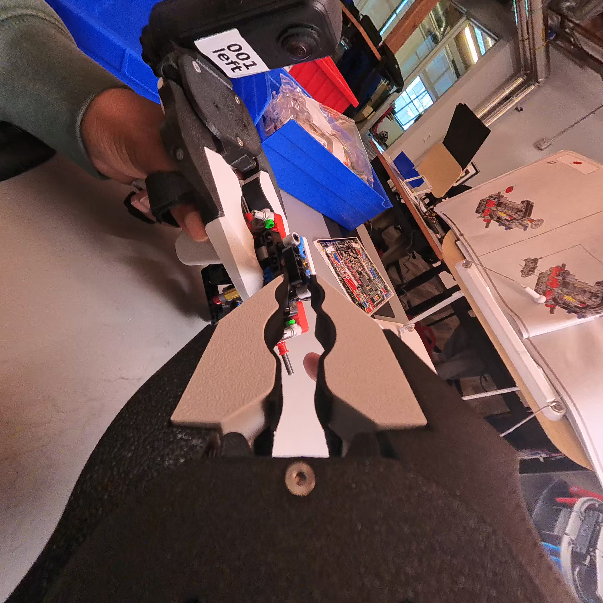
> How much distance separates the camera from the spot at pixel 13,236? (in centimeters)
16.4 centimetres
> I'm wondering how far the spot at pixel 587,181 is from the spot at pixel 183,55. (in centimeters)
49.2 centimetres
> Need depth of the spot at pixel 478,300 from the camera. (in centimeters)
34.1 centimetres
